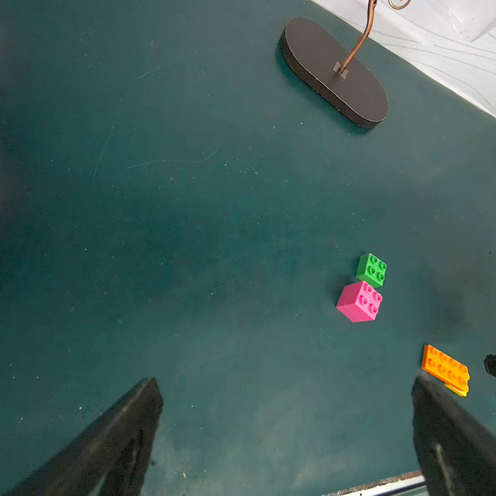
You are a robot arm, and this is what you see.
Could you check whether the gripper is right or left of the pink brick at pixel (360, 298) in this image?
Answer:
left
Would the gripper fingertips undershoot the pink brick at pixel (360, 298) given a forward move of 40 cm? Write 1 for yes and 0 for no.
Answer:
0
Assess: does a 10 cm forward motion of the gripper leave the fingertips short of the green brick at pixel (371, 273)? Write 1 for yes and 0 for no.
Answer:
1
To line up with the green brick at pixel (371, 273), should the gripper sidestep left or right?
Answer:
right
